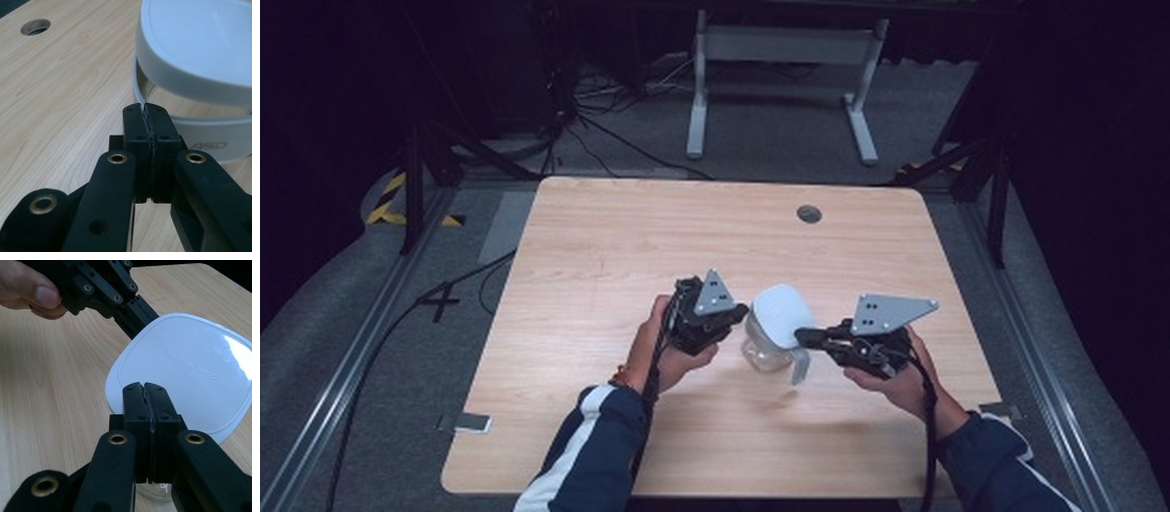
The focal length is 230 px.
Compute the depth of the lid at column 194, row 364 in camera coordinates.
4.9 inches.
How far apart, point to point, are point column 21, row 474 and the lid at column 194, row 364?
6.9 inches.
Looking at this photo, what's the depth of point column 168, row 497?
7.8 inches.
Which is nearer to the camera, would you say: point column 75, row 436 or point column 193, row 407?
Point column 193, row 407.
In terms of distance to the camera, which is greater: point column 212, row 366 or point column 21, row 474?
Point column 21, row 474.
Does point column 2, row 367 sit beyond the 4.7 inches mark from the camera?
Yes.
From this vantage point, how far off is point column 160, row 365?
5.0 inches.
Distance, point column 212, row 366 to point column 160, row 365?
1.1 inches.
